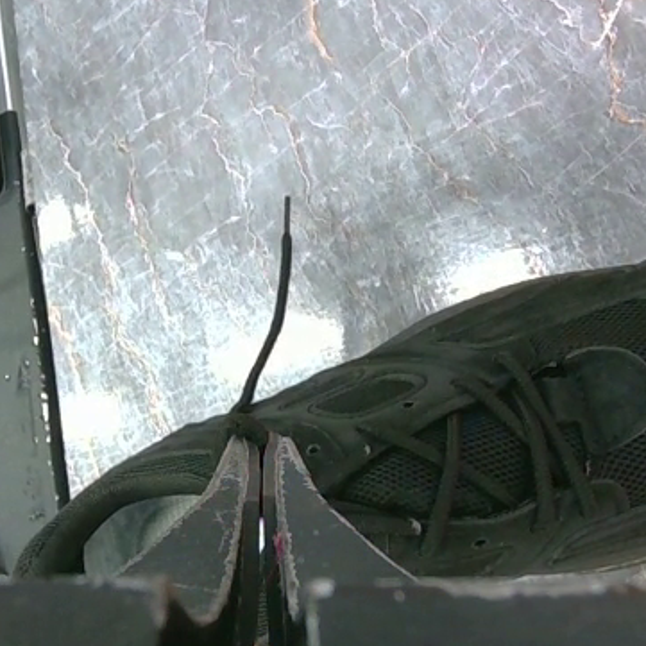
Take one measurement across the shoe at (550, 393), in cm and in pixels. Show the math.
Real size ~ 9.1 cm
Endpoints: (534, 282), (576, 569)
Size in pixels = sqrt((576 - 534)**2 + (569 - 282)**2) = 290 px
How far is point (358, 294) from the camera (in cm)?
30.6
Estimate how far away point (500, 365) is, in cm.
20.3
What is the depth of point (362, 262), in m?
0.307
